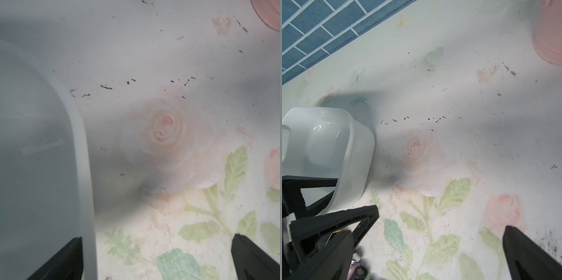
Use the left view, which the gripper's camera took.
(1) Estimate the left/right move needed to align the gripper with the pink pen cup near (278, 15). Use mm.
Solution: 153 mm to the right.
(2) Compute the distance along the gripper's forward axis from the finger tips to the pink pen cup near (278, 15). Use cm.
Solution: Roughly 18.8 cm.
